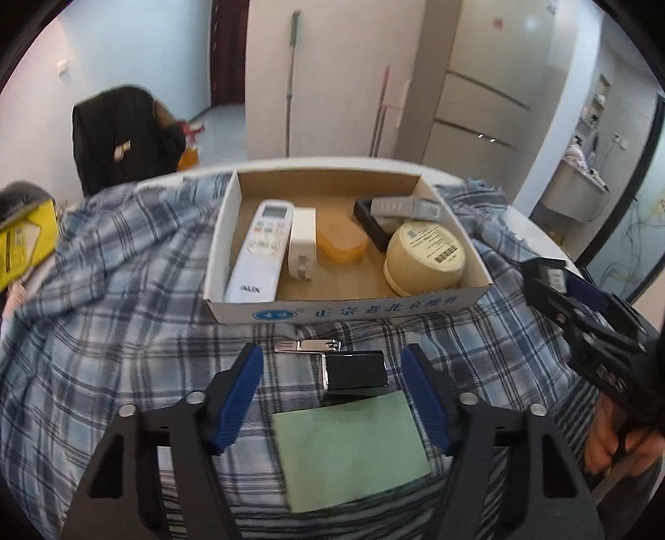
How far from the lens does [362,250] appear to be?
0.808ft

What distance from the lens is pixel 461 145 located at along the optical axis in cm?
97.9

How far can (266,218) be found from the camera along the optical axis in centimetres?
25.0

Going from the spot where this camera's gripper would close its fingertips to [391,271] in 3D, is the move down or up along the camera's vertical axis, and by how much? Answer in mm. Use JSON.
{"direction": "up", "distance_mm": 43}

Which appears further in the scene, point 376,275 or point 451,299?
point 376,275

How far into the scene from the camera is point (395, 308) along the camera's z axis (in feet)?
0.65

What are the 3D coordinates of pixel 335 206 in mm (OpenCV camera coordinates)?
(4, -90, 298)

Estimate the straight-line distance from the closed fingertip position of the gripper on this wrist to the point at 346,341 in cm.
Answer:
6.4

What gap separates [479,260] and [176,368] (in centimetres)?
28.0

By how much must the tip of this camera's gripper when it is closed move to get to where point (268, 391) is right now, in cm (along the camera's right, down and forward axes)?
(-4.5, 4.3, 3.3)

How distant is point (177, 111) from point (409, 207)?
3.43 meters

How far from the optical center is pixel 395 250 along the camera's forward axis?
212mm

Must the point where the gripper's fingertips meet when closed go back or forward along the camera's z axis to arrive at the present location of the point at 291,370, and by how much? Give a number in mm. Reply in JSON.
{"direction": "forward", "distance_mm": 47}

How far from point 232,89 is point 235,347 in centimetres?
431.4

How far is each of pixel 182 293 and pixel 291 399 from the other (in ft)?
0.45

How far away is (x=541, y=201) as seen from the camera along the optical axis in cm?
134.7

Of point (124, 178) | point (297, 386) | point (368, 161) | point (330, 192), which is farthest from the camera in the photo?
point (124, 178)

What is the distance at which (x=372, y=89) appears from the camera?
1.15 meters

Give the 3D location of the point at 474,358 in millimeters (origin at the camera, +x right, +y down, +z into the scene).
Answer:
(128, 70, 196)

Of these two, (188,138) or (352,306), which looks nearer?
(352,306)

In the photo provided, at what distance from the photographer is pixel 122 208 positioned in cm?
24.9

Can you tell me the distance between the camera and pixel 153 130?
2.817ft

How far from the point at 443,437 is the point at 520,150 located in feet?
5.03

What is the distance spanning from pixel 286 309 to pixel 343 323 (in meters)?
0.05

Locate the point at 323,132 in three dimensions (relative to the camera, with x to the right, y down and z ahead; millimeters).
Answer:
(-52, -895, 1355)

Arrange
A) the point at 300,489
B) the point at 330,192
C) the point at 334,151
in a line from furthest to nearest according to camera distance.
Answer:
the point at 334,151 → the point at 330,192 → the point at 300,489

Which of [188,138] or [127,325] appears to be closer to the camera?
[127,325]
